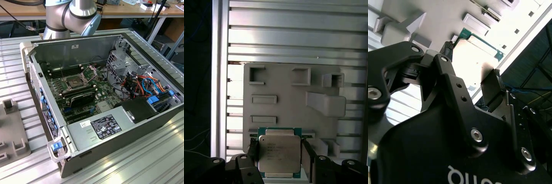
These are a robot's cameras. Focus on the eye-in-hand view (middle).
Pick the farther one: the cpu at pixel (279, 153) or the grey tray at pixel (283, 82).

the grey tray

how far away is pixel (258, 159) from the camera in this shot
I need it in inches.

5.8 inches

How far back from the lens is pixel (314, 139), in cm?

35.1 centimetres

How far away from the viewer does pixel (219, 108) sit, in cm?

34.9 centimetres

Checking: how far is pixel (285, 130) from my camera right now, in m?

0.156 metres

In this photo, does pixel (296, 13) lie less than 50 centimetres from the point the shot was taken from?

yes

